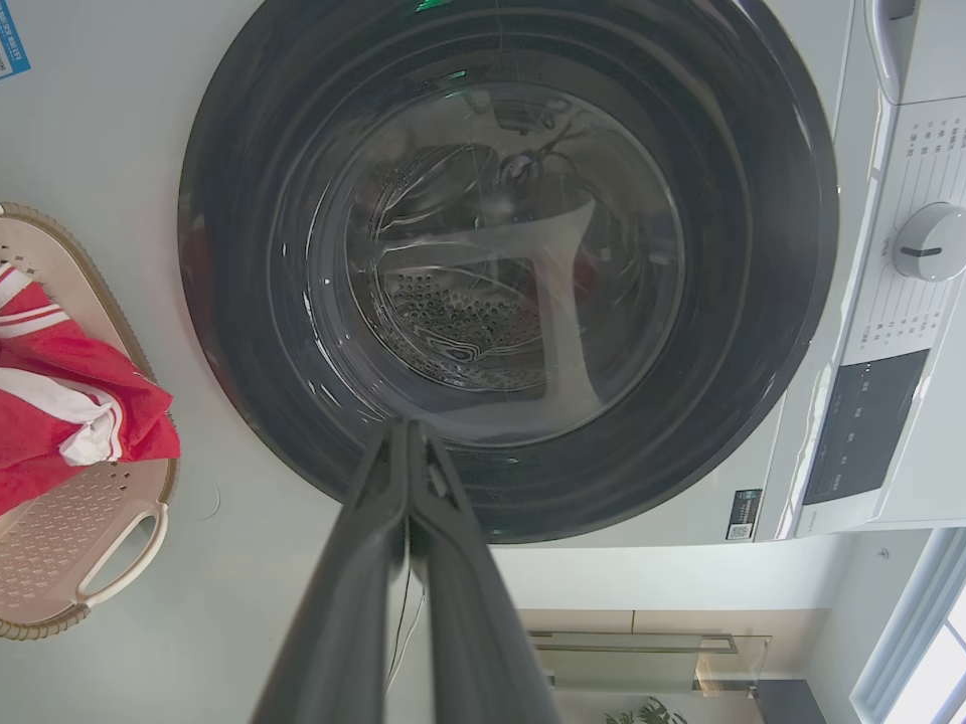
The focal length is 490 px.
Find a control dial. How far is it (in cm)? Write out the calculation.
Location: (938, 240)
Edge pixels: (925, 281), (948, 203)
Size in pixels = √((948 - 925)² + (281 - 203)²) = 81 px
True size ≈ 5.2 cm
Distance = focal length · true size / size in pixels = 490 · 5.2 / 81 = 31.5 cm
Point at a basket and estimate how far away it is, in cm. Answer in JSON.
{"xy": [21, 603], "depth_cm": 36.9}
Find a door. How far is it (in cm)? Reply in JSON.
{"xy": [509, 261], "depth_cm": 41.7}
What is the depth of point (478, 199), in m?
0.40
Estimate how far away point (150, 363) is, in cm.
45.0
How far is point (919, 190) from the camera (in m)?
0.30
